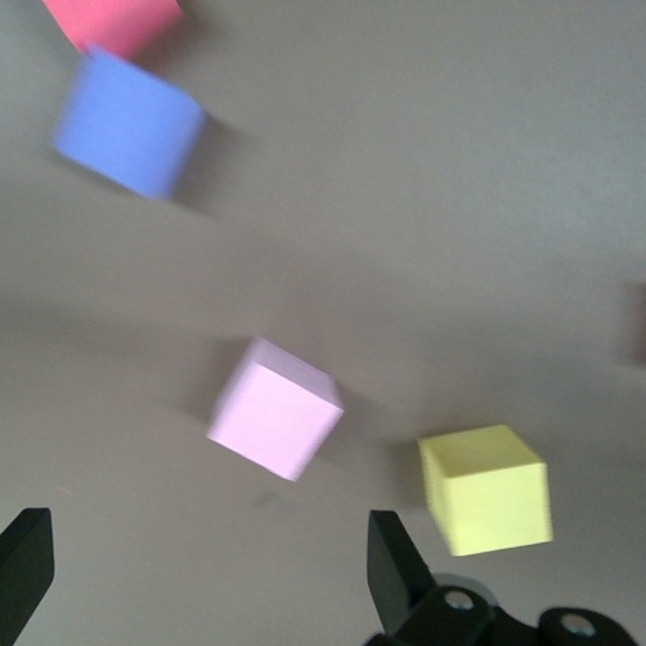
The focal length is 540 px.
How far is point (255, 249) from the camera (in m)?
0.373
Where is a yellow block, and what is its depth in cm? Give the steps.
Position in the image: (486, 488)
Endpoints: (477, 429), (498, 549)
Size in pixels = √((498 - 477)² + (549 - 429)²) = 122 px
Physical size ≈ 8.2 cm
Distance from the camera = focal length · physical size / size in pixels = 540 · 8.2 / 122 = 36.3 cm
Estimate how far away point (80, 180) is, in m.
0.367
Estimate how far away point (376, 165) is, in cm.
35.4
